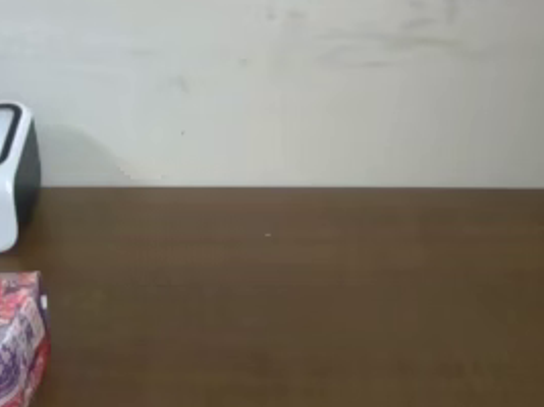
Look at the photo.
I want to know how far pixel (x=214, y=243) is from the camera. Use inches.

Maybe 20.9 inches.

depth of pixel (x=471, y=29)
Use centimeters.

It's 57.7 centimeters away.

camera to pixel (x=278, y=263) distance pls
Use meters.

0.500 meters or so.

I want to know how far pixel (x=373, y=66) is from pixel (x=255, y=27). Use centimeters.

Straight line: 10.8 centimeters.

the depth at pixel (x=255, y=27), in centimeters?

57.9 centimeters.

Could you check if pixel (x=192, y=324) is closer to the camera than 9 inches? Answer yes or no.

No

